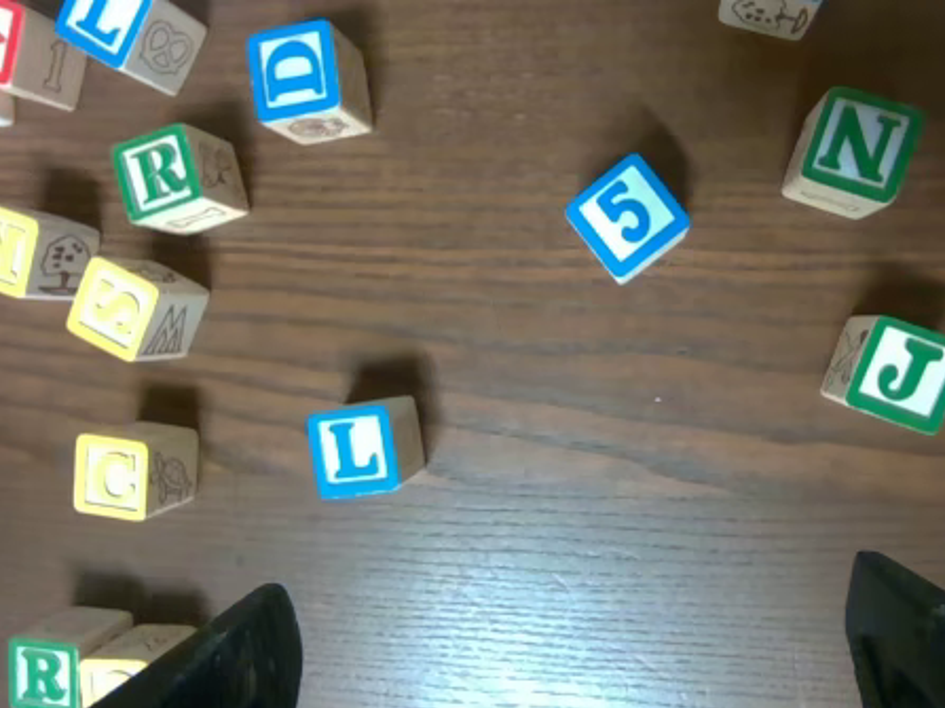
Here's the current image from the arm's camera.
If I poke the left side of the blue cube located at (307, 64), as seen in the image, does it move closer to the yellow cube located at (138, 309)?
no
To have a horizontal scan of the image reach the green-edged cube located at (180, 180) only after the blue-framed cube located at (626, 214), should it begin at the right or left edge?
right
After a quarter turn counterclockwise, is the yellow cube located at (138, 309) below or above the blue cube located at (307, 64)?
below
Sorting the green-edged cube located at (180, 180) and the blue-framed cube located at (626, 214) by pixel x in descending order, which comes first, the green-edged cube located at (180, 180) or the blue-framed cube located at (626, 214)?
the blue-framed cube
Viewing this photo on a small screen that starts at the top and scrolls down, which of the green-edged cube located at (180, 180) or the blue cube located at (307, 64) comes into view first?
the blue cube
